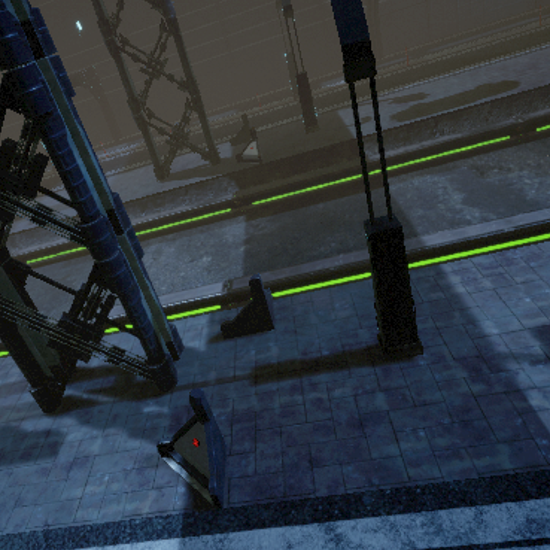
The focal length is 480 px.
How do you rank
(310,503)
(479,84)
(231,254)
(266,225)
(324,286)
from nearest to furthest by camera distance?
(310,503) < (324,286) < (231,254) < (266,225) < (479,84)

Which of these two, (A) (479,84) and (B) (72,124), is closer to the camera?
(B) (72,124)

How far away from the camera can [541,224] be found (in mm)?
11783

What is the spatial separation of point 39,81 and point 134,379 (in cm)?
590

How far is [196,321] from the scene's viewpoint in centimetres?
1091

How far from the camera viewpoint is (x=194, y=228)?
1843 centimetres

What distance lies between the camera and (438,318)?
9186mm

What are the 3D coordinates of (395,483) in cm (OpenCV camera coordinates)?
(155, 278, 656)

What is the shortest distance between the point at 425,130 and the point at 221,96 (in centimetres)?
1735

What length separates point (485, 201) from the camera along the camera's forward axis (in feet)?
48.4

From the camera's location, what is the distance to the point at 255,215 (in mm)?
18055

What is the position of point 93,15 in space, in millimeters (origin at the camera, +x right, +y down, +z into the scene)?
(-11635, -16400, 29146)

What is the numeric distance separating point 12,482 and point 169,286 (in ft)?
25.8

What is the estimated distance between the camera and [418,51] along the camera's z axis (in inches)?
1175

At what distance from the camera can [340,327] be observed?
958cm

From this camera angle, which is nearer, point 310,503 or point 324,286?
point 310,503

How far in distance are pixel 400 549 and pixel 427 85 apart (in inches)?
842

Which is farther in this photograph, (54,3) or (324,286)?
(54,3)

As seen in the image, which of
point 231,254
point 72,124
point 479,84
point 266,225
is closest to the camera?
point 72,124

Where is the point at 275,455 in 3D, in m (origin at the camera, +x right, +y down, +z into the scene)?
(-0.05, 2.76, 7.31)

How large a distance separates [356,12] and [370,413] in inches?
222

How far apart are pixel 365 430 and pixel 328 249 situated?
7.78 meters

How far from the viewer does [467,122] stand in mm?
18904
